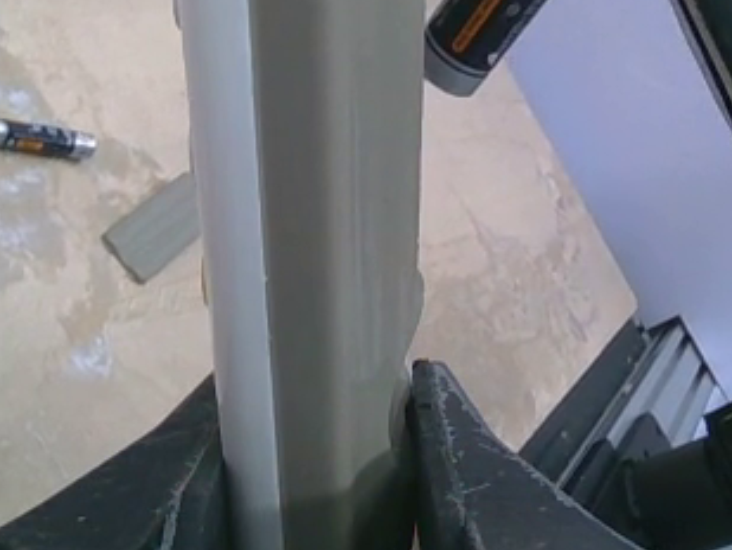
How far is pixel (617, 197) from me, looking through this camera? 0.816 meters
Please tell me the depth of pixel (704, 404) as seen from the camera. 0.782 meters
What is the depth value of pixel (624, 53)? 0.779 meters
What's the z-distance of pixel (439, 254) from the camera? 0.545 meters
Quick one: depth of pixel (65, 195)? 0.341 meters
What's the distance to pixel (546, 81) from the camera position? 0.812 meters
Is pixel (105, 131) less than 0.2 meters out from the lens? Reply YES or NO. NO
